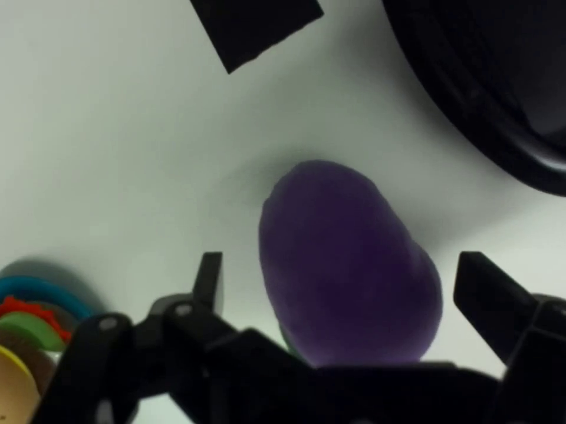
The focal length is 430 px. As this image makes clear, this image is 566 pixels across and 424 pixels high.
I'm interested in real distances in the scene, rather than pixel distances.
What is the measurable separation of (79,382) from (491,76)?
0.16 meters

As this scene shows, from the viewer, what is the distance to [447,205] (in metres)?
0.20

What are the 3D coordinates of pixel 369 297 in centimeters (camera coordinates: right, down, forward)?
(2.9, 2.9, 14.8)

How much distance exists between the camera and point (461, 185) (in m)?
0.19

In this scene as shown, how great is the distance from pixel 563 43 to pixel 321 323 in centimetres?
14.0

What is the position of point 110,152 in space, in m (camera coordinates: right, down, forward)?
(-0.091, -0.031, 0.222)

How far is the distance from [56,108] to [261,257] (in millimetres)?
142

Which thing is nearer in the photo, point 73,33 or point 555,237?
point 555,237

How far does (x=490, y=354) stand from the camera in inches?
8.07

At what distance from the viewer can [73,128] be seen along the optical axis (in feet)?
0.73

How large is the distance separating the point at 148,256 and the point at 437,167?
151 millimetres

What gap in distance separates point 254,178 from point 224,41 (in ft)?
0.21

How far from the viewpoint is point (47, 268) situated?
0.24 metres

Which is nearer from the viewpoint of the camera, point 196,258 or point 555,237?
point 555,237

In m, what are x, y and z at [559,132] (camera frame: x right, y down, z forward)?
(0.109, -0.032, 0.179)

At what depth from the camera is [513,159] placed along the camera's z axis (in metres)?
0.16

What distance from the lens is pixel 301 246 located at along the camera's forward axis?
0.15 meters

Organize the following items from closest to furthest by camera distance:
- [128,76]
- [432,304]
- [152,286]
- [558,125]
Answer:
1. [432,304]
2. [558,125]
3. [128,76]
4. [152,286]

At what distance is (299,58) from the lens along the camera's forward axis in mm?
194

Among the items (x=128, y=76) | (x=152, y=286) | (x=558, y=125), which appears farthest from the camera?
(x=152, y=286)

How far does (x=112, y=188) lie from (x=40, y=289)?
0.07m

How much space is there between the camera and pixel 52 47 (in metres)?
0.21

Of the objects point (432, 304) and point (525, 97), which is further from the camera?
point (525, 97)
